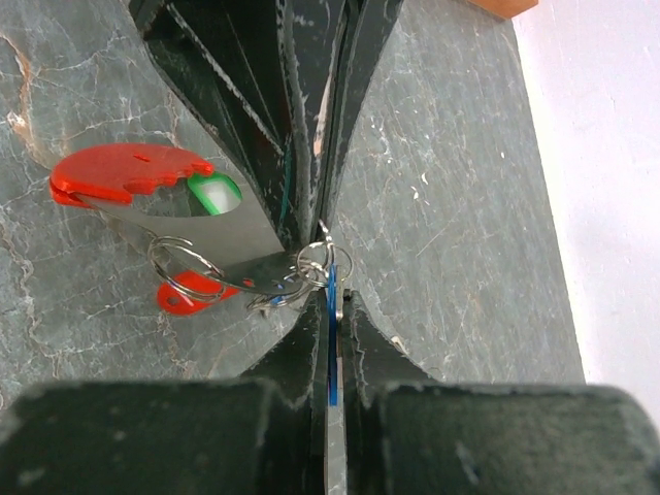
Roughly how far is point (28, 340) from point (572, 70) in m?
0.728

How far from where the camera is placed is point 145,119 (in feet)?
0.726

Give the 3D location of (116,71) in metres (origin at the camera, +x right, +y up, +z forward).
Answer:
(-0.102, 0.084, 0.215)

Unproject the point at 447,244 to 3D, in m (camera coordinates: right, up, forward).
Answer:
(0.110, 0.002, 0.413)

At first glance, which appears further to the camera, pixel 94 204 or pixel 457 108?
pixel 457 108

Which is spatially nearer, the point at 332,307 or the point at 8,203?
the point at 332,307

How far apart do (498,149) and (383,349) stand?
0.511 m

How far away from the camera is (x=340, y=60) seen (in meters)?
0.111

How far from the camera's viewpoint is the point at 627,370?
0.629 meters

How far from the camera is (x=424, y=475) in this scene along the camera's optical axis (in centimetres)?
3.0

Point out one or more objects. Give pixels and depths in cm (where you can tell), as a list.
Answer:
- red strap (118, 173): 19.3 cm
- keyring (218, 235)

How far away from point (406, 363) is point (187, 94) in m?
0.100

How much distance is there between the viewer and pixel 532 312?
53.5 centimetres

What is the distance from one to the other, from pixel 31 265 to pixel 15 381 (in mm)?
44

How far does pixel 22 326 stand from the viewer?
0.172 metres

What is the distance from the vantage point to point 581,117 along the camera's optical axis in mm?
640

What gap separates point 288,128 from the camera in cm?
11.5

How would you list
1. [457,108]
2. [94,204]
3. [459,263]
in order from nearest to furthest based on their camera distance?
[94,204]
[459,263]
[457,108]
